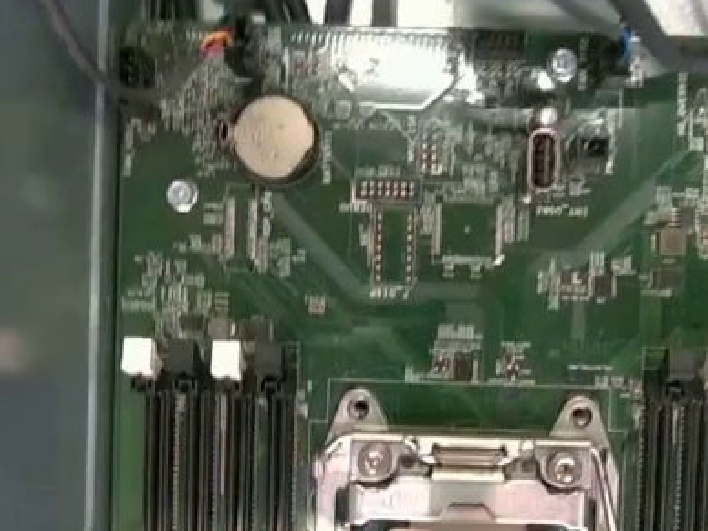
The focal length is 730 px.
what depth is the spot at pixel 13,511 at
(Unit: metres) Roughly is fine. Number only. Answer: 0.15
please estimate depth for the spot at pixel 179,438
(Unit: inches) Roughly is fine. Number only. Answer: 7
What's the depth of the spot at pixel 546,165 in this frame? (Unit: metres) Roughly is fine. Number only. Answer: 0.17
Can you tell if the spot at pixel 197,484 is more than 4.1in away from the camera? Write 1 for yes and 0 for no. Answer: 1
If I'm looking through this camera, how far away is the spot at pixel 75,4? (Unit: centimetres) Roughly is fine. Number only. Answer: 18
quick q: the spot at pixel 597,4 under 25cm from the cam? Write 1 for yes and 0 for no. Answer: 1
